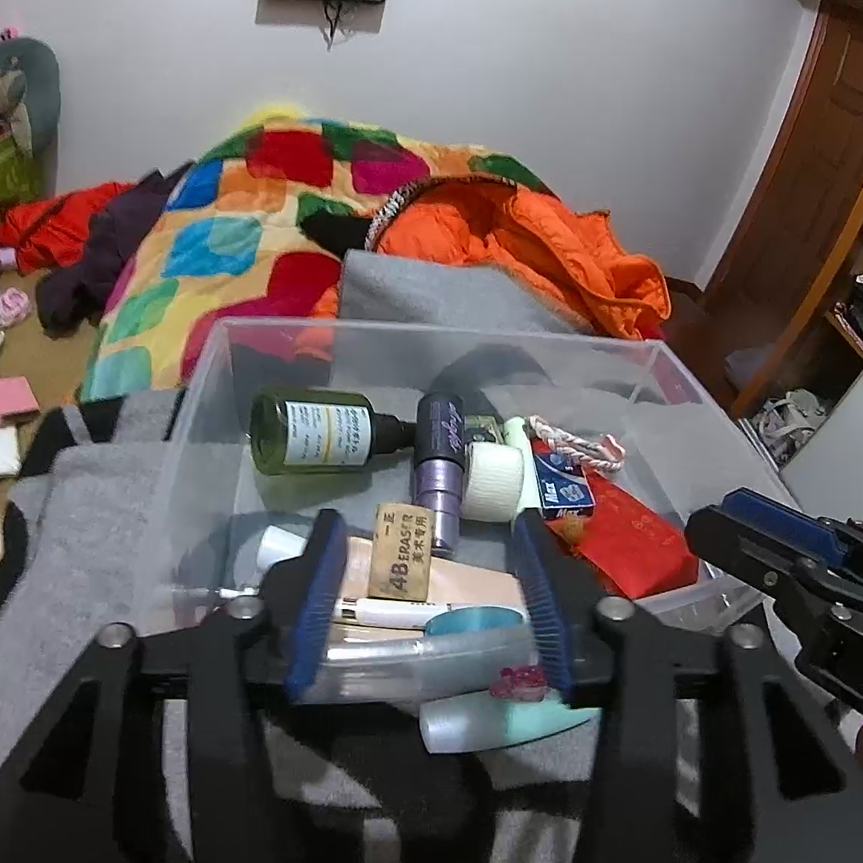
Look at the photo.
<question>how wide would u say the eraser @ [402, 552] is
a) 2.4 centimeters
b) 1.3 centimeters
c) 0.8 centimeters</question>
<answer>a) 2.4 centimeters</answer>
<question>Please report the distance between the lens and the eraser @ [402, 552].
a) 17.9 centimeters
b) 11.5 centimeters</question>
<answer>a) 17.9 centimeters</answer>
